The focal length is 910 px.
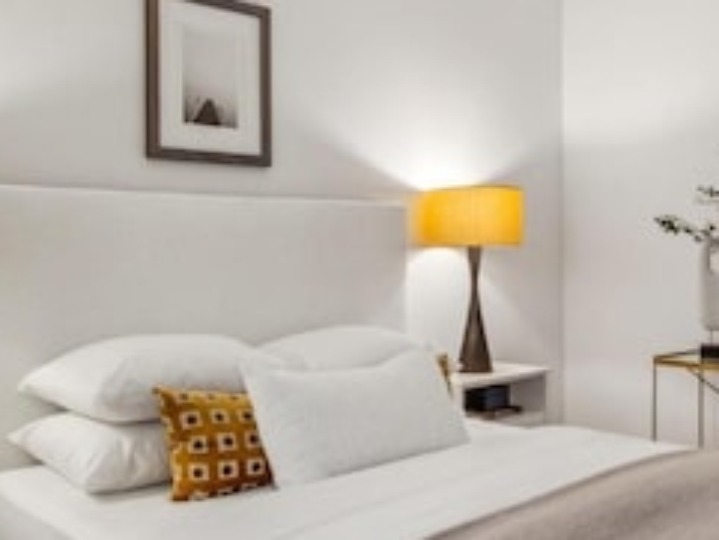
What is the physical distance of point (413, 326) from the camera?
3.68 metres

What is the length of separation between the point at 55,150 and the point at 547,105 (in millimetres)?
2329

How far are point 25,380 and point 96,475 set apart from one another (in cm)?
47

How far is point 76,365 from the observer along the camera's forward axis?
2.49 metres

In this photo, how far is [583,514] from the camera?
5.70ft

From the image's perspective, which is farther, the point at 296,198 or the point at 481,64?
the point at 481,64

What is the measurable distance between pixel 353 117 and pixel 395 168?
0.28 metres

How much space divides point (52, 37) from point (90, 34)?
0.12 metres

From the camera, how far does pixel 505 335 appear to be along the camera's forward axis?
4007 millimetres

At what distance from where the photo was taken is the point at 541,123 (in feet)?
13.8

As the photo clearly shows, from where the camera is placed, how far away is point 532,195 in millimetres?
4157

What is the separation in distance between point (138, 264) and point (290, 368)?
557 millimetres

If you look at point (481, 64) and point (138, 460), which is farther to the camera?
point (481, 64)

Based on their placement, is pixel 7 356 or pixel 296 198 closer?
pixel 7 356

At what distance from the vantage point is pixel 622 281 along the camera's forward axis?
4016 mm

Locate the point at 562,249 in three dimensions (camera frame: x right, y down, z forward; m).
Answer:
(0.98, -0.10, 4.28)

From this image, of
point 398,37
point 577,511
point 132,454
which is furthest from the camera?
point 398,37

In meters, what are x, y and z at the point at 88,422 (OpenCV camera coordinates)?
(-0.68, 0.39, 2.41)

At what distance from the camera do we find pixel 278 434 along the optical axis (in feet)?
7.28

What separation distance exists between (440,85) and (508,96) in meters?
0.43

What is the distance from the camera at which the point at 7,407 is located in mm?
2566

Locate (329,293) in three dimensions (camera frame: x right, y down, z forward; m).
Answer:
(-0.09, 0.08, 3.27)

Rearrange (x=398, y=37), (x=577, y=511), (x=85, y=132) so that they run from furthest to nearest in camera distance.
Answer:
1. (x=398, y=37)
2. (x=85, y=132)
3. (x=577, y=511)
